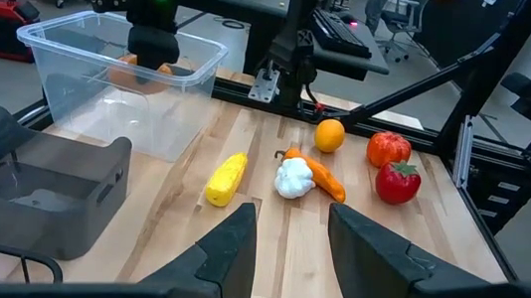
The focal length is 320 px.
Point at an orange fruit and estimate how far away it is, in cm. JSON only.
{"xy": [331, 131], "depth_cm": 59.9}
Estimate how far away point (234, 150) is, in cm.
56.4
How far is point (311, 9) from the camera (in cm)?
57.6
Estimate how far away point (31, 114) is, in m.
0.49
